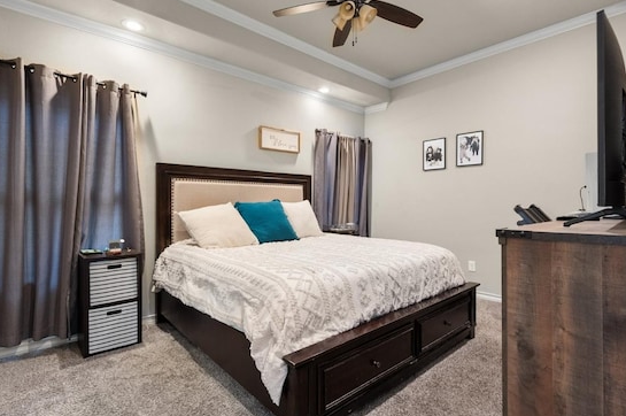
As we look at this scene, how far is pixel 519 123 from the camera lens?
11.7 feet

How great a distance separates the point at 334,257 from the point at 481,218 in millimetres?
2476

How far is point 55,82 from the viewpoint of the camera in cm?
241

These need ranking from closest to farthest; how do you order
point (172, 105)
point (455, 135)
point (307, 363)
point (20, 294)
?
point (307, 363) < point (20, 294) < point (172, 105) < point (455, 135)

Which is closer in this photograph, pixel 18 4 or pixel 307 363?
pixel 307 363

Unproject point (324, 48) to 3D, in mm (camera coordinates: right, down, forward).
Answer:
(128, -1845, 3776)

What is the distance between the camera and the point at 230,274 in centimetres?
193

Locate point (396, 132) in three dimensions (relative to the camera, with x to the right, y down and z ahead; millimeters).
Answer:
(1205, -1087, 4730)

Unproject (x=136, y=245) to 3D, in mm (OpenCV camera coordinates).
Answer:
(-1523, 321, 2755)

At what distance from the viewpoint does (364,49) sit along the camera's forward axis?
3811 mm

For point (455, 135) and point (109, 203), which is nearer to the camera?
point (109, 203)

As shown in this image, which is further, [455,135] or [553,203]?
[455,135]

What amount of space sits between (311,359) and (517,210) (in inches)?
62.9

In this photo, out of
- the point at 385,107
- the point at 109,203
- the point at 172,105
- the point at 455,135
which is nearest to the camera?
the point at 109,203

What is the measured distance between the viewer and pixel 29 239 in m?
2.33

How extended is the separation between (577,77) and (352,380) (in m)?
3.54

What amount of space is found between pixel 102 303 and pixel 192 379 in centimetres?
93

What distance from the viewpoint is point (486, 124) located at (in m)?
3.83

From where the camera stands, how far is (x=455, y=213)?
408cm

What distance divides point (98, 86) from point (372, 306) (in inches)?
107

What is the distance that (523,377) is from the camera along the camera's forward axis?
0.99 meters

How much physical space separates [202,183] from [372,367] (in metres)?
2.40

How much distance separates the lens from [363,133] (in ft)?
16.9
